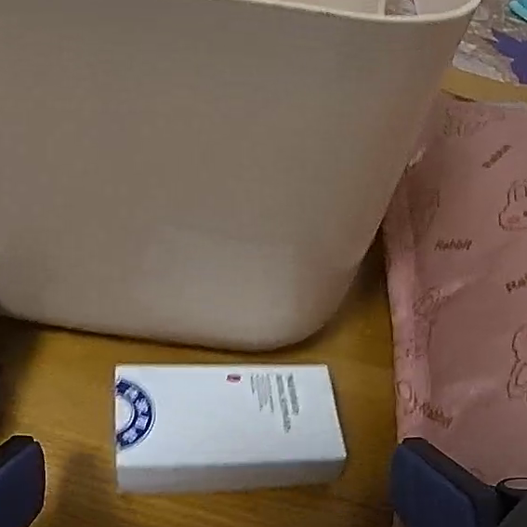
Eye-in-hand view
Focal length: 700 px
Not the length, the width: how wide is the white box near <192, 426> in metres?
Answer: 0.033
